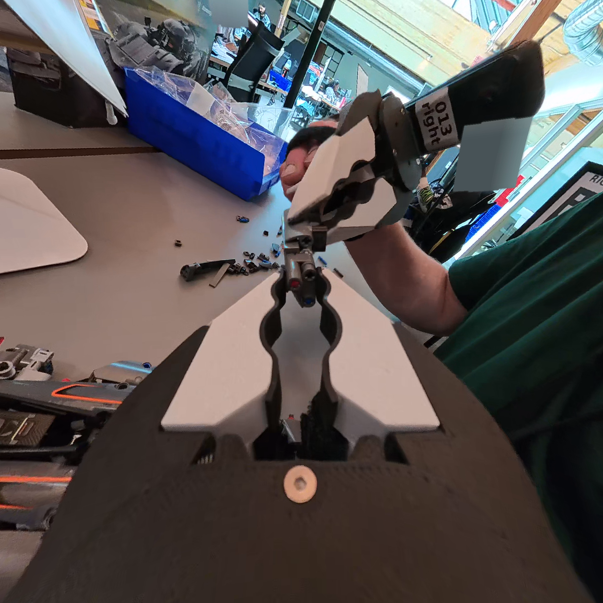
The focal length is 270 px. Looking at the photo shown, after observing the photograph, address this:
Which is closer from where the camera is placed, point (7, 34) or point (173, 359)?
point (173, 359)

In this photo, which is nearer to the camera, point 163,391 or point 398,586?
point 398,586

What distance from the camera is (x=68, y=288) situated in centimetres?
25.0

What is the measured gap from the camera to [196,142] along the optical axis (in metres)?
0.50

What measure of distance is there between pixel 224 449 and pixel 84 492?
26mm

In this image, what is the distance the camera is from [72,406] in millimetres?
145

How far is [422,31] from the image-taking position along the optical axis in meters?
4.71

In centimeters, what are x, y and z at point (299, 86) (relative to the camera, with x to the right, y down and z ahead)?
(-1.3, -112.7, 138.5)

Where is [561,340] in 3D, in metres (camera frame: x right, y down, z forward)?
(0.229, 0.034, 0.235)

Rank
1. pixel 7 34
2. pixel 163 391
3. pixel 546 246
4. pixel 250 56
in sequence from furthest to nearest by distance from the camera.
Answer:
pixel 250 56 → pixel 546 246 → pixel 7 34 → pixel 163 391

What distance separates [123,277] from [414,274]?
1.181ft

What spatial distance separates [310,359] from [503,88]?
0.29 metres

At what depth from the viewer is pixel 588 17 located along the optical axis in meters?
2.59

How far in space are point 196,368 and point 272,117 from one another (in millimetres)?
708

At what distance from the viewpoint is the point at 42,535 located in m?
0.12

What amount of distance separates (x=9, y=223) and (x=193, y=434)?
34.7 centimetres

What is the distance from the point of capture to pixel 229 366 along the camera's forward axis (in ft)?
0.26

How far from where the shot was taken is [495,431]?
0.202 ft

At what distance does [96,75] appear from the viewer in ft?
0.77

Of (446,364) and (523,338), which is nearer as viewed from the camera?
(523,338)

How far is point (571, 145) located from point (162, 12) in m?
4.47

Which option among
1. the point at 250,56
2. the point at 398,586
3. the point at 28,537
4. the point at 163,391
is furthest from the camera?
the point at 250,56

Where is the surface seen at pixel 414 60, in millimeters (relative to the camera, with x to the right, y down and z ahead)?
(2117, -4514, 4961)
